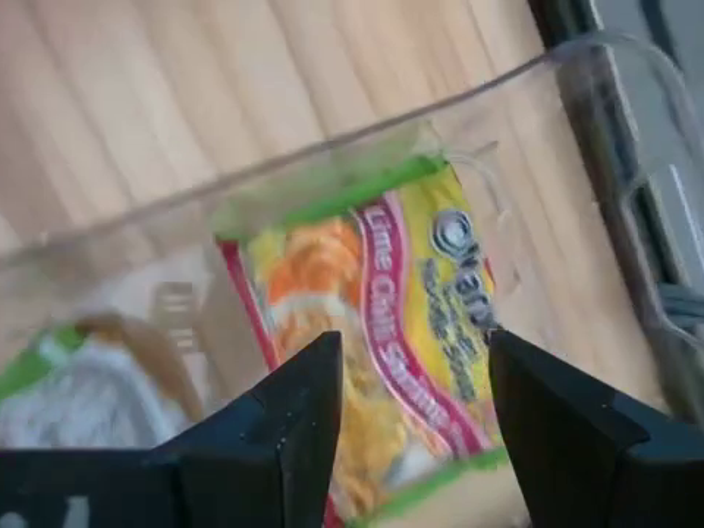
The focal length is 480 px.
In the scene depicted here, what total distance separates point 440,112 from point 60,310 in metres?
0.20

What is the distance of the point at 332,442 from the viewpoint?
89 millimetres

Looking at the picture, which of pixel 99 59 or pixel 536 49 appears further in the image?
pixel 536 49

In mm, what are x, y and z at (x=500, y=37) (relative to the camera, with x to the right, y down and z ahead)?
(81, -123, 254)

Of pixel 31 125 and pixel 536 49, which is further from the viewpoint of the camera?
pixel 536 49

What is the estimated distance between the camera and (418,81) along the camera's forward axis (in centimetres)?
24.4

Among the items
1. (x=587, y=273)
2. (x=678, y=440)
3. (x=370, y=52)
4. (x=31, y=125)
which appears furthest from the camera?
(x=587, y=273)

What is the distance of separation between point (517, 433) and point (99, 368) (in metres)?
0.19

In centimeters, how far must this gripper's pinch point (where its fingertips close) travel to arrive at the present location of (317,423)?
3.9

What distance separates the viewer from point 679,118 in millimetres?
292

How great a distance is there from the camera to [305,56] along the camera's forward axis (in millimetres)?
230

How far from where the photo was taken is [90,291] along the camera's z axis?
0.21 meters

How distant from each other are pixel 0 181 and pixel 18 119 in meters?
0.03

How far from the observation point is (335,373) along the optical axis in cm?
8.8

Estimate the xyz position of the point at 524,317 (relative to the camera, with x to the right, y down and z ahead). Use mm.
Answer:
(98, 30, 263)

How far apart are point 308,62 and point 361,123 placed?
0.04 m

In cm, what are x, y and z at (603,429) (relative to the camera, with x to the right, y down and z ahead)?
(3.4, 2.2, 6.1)

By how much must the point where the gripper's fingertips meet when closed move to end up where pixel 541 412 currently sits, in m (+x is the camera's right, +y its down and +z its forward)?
(0.016, 0.006, -0.030)

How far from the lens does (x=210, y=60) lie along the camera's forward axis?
0.22 m

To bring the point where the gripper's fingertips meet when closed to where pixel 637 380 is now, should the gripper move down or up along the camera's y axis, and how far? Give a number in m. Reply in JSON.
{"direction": "down", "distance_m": 0.053}

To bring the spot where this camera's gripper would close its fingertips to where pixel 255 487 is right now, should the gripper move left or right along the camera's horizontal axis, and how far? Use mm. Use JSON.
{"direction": "left", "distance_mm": 26}

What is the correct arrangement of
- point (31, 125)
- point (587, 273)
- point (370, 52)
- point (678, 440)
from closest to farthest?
point (678, 440), point (31, 125), point (370, 52), point (587, 273)

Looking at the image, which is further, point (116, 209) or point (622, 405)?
point (116, 209)

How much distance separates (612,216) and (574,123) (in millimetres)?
59

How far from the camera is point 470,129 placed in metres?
0.25

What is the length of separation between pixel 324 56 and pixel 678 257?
0.795 ft

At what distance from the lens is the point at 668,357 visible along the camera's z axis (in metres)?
0.28
